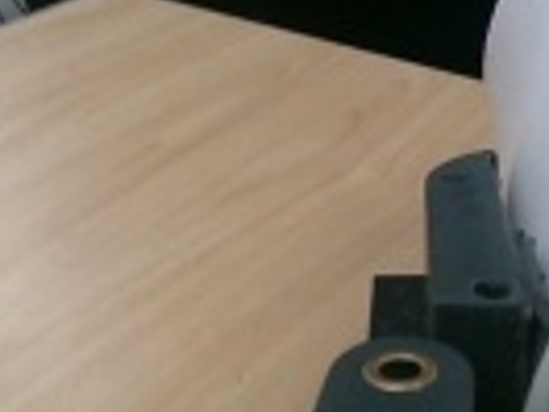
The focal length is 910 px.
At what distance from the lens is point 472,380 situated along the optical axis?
71 mm

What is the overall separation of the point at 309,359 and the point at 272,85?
208 mm

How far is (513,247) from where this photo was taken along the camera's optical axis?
0.09 m

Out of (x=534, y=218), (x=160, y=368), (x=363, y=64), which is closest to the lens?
(x=534, y=218)

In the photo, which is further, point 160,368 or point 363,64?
point 363,64

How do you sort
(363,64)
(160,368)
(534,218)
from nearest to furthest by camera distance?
(534,218) → (160,368) → (363,64)

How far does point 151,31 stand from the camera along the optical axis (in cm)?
54.8

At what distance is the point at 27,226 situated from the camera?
0.38 m

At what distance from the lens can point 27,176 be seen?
0.41 m

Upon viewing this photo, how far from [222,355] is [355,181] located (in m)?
0.12

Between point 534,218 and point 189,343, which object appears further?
point 189,343

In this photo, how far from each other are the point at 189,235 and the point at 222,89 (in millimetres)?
130

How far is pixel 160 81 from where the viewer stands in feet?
1.60

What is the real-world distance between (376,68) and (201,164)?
12.8 centimetres

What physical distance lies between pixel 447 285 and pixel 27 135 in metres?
0.39

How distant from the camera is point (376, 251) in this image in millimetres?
346

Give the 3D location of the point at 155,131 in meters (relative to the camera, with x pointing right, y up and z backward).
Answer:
(-0.054, 0.036, -0.441)

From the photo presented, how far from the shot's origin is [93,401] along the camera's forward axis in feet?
0.96

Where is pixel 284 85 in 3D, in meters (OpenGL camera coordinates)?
(0.007, 0.063, -0.473)

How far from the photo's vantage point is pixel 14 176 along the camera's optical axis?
413mm

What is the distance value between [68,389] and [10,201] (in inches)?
4.85

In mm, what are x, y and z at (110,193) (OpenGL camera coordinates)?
(-67, 6, -396)
